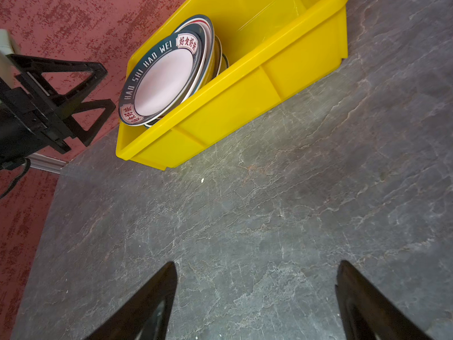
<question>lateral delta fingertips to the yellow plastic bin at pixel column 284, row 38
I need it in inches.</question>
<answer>Right 1.2 in.</answer>
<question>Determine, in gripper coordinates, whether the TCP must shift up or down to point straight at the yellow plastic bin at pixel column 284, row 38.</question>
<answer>Up.</answer>
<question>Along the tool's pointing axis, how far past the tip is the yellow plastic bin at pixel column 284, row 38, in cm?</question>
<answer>16.7 cm.</answer>
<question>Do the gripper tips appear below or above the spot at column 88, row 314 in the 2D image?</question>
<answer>Above.</answer>
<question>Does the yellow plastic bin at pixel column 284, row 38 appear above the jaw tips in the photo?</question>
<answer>Yes.</answer>
